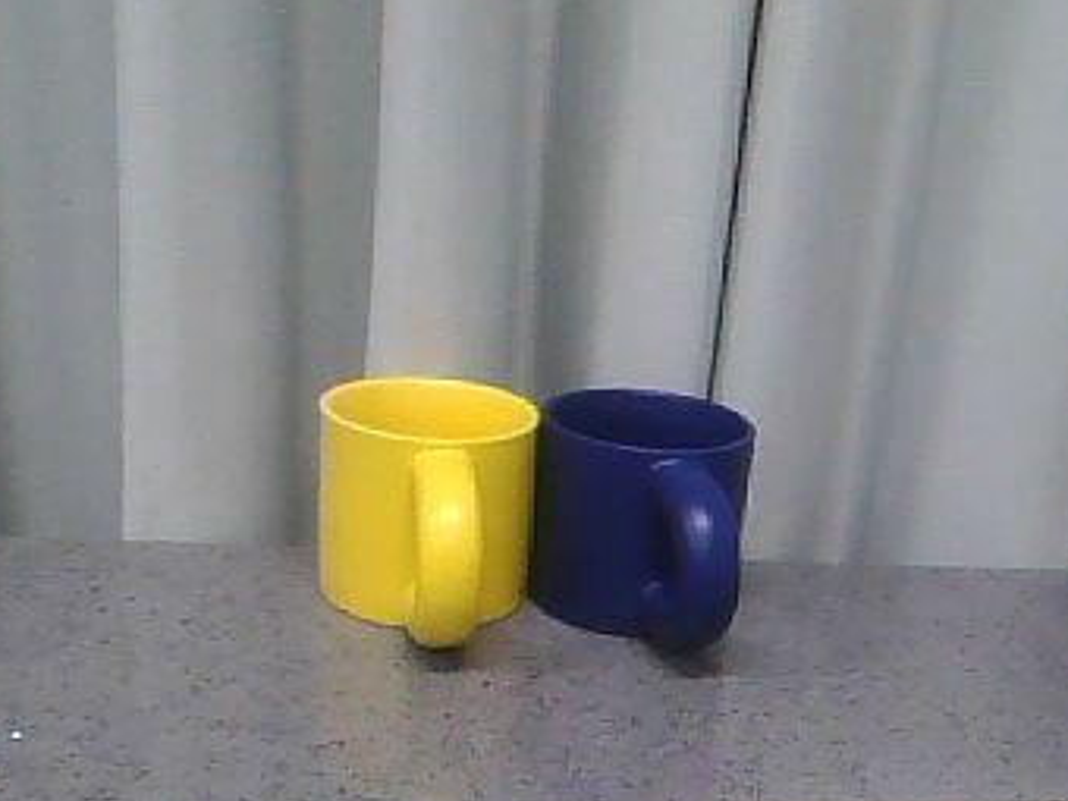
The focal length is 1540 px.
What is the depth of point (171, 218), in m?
0.62
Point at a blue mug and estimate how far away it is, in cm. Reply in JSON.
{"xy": [645, 469], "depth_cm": 58.9}
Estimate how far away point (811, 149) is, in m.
0.64
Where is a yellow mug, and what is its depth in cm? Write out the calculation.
Location: (428, 457)
Endpoints: (321, 512), (529, 512)
Size in pixels = 529 − 321 = 208 px
Physical size ≈ 8.2 cm
Distance from the camera = focal length × physical size / size in pixels = 1540 × 8.2 / 208 = 60.7 cm
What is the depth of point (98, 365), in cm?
65.9
